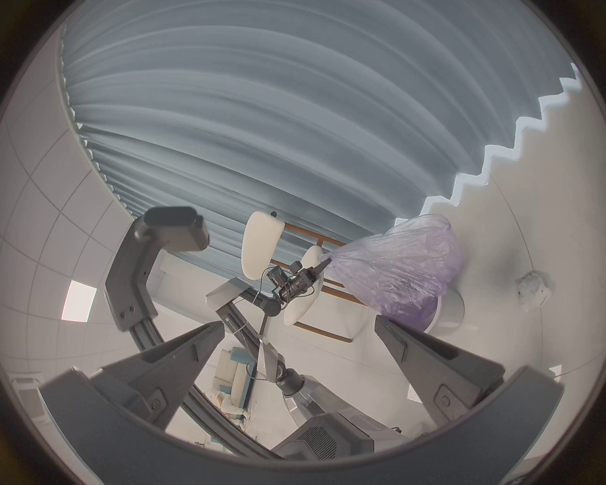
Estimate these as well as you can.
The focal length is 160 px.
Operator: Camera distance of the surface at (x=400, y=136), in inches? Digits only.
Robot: 18.1
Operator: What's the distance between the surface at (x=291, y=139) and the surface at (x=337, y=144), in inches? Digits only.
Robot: 7.2
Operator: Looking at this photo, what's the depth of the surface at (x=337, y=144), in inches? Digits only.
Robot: 23.0
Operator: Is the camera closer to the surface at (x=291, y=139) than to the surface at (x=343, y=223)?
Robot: Yes.
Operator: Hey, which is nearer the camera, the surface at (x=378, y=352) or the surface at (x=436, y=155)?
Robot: surface at (x=436, y=155)
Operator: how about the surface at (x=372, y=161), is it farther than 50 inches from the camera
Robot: No.
